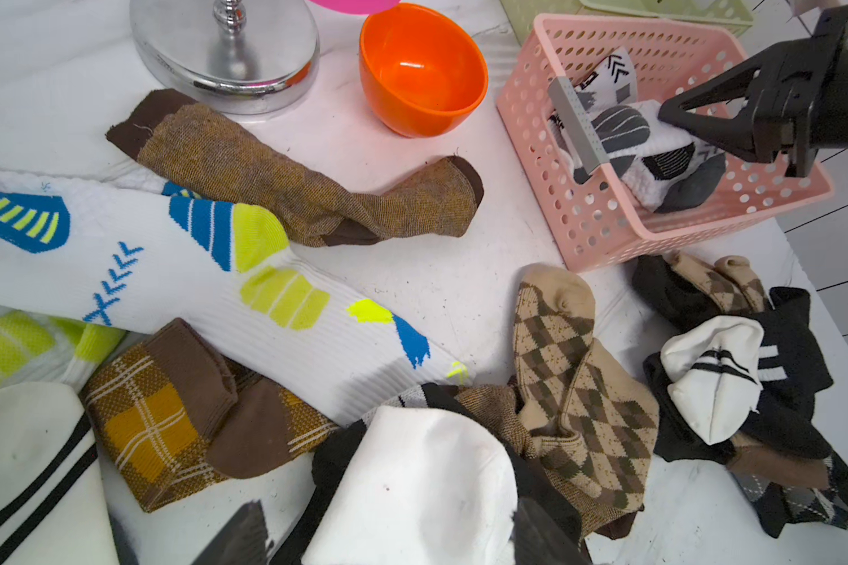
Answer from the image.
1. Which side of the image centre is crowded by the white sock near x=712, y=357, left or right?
Right.
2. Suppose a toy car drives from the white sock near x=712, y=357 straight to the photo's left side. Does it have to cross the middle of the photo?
Yes.
